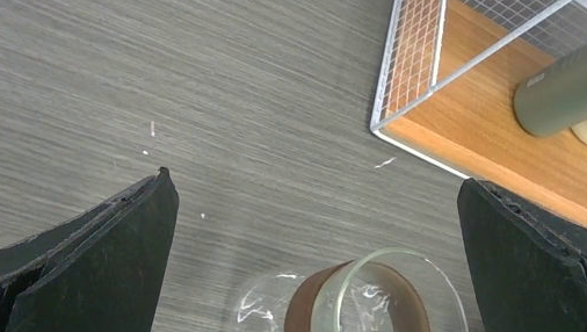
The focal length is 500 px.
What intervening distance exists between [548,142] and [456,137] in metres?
0.125

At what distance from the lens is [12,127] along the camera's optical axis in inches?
12.13

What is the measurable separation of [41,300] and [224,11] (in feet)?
1.130

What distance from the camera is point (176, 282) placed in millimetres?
320

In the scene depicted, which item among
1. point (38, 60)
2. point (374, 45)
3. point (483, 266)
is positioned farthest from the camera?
point (374, 45)

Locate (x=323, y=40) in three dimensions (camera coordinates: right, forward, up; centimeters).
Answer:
(2.6, 42.7, 10.9)

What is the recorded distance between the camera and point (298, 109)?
1.297ft

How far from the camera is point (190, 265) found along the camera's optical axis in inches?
12.85

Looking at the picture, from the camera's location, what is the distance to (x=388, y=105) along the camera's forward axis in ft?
1.375

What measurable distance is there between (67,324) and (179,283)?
0.772 ft

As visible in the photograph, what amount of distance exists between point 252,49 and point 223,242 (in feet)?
0.502

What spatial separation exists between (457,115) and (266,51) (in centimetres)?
18.6

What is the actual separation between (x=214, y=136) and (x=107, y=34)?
10.1 cm

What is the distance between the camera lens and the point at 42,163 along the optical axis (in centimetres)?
30.9

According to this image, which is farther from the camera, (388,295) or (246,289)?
(246,289)

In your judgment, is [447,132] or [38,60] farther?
[447,132]

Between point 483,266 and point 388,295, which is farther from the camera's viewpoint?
point 388,295

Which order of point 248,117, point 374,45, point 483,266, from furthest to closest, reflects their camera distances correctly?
point 374,45 > point 248,117 > point 483,266

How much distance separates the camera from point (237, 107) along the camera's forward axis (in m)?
0.374

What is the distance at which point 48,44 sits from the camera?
33.1 cm

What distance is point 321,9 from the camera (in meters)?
0.438

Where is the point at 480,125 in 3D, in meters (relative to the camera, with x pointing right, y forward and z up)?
(0.177, 0.460, 0.038)

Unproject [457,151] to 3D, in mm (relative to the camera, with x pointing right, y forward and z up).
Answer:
(146, 436, 13)
